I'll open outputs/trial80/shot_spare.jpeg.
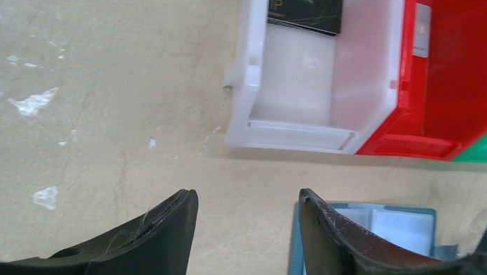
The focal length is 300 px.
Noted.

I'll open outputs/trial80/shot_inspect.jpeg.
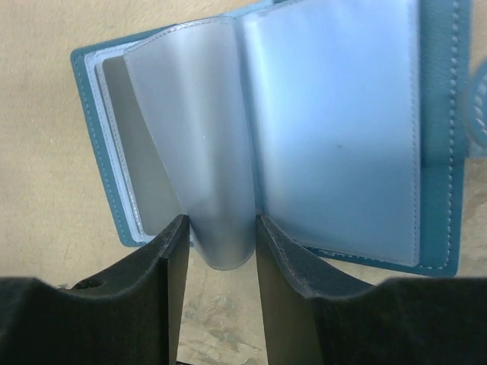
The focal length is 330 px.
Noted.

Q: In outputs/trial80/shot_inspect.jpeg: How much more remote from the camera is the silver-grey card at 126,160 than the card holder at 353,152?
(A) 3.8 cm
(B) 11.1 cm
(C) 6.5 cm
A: A
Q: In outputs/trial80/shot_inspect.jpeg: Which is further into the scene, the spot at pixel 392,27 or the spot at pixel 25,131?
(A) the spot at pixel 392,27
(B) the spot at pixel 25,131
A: B
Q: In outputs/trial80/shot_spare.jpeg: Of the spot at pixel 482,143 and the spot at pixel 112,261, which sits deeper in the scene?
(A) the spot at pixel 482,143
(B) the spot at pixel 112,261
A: A
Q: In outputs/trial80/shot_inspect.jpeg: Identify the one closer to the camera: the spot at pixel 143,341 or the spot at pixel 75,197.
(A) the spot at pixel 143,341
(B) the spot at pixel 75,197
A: A
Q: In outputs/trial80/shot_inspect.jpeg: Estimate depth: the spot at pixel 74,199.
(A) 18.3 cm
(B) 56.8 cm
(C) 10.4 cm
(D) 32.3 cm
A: A
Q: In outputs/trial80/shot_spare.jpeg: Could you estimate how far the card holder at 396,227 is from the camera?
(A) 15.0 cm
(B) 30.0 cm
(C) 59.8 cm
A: B
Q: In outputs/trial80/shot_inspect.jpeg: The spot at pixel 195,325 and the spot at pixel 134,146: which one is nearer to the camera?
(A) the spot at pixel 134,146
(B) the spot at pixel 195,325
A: A
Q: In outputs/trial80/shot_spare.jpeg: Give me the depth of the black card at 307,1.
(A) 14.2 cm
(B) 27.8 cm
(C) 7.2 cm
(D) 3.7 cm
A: B
